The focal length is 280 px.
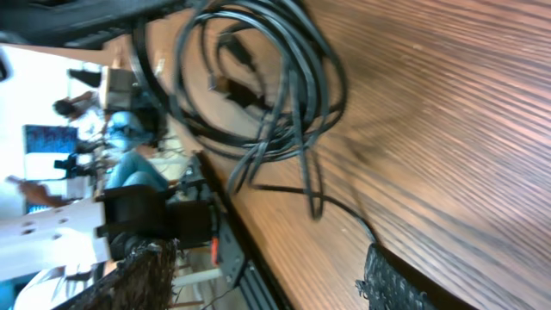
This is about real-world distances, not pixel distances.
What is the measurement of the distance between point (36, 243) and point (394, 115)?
36.3cm

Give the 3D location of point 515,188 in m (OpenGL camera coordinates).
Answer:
(0.138, -0.020, -0.158)

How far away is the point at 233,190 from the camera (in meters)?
0.426

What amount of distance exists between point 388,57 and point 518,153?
4.37 inches

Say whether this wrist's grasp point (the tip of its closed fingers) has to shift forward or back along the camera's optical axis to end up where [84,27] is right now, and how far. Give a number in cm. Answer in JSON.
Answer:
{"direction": "forward", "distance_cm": 2.6}

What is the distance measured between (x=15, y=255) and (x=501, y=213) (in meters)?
0.413

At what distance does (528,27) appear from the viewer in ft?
0.508

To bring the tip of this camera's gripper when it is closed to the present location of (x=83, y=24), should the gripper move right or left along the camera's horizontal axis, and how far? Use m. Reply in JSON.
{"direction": "left", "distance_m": 0.081}

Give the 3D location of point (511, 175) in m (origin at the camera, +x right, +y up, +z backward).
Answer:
(0.137, -0.013, -0.159)

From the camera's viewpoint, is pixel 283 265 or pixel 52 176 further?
pixel 52 176

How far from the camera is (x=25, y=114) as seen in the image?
275.2 cm

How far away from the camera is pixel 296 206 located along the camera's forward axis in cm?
30.9

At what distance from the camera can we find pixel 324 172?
0.277 meters

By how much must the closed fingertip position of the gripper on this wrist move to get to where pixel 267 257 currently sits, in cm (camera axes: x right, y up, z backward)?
(-0.7, -9.6, -25.7)

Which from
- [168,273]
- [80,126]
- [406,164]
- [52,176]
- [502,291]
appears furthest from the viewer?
[80,126]

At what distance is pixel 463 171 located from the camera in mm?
179

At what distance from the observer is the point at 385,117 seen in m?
0.224

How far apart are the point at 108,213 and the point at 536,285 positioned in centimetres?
37.3

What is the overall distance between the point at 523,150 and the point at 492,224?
4.6 cm

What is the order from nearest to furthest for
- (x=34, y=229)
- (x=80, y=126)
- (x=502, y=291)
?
(x=502, y=291), (x=34, y=229), (x=80, y=126)

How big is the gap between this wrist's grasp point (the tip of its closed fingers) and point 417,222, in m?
0.151

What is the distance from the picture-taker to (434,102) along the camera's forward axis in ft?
0.636

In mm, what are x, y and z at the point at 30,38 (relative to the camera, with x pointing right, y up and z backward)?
(-100, 48, -115)

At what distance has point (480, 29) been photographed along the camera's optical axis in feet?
0.566

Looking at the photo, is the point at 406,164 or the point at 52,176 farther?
the point at 52,176

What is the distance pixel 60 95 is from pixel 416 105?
3601 mm

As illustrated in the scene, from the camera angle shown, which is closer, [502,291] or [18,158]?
[502,291]
